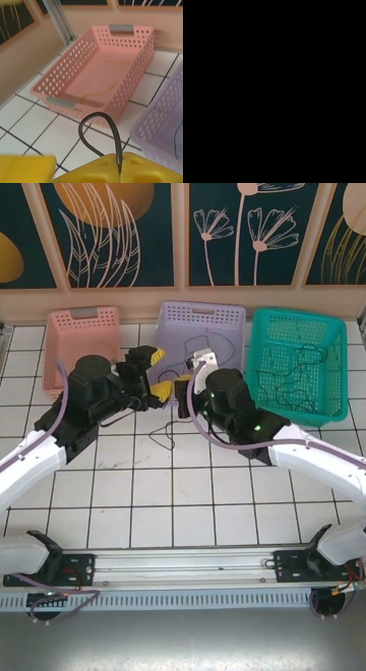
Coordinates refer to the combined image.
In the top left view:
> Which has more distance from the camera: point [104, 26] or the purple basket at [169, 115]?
Point [104, 26].
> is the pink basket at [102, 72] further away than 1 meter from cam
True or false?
False.
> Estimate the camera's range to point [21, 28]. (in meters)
Around 0.681 meters.
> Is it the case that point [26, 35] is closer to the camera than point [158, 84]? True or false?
False.
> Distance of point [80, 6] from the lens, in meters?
Around 0.667 meters.
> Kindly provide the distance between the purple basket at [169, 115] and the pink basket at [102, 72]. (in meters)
Around 0.242 meters.
